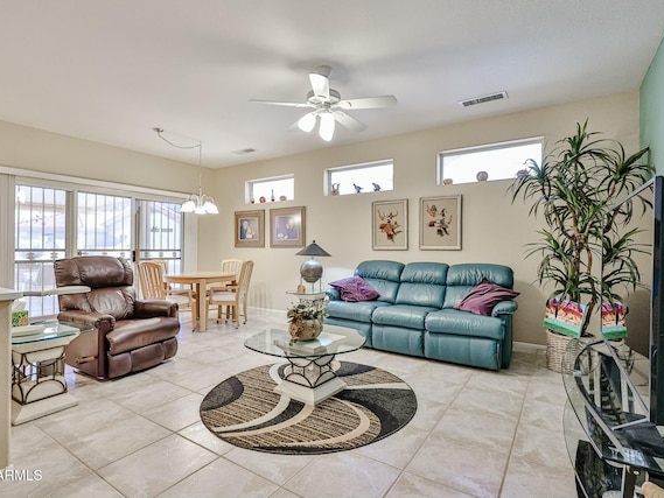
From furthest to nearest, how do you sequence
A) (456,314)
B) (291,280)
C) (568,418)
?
1. (291,280)
2. (456,314)
3. (568,418)

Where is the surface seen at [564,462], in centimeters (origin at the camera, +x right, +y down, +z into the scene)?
(127, 117, 193)

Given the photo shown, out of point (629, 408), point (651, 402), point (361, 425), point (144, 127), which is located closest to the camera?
point (651, 402)

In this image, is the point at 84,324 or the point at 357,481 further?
the point at 84,324

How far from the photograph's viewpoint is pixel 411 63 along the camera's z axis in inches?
121

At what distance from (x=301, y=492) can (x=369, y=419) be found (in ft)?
2.72

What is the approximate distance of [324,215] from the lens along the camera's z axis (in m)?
5.68

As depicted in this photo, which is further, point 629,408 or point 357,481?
point 357,481

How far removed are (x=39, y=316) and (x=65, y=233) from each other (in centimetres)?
120

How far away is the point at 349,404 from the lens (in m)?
2.65

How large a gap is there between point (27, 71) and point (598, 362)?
190 inches

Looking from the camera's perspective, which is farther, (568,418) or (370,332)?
(370,332)

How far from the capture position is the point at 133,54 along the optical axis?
293 cm

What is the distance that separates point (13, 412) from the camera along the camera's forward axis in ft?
7.88

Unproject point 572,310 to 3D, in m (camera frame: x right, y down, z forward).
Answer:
(2.23, 0.57, 3.28)

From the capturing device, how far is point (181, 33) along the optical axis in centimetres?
266

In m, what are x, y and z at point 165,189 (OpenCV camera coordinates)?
(-2.98, -1.06, 6.30)

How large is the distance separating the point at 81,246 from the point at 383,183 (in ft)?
15.2

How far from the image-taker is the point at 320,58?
9.82 feet

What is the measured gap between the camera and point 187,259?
6.85 metres

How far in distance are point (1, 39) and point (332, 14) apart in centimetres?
255

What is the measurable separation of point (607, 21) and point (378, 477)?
333 centimetres

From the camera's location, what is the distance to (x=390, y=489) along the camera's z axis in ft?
5.66
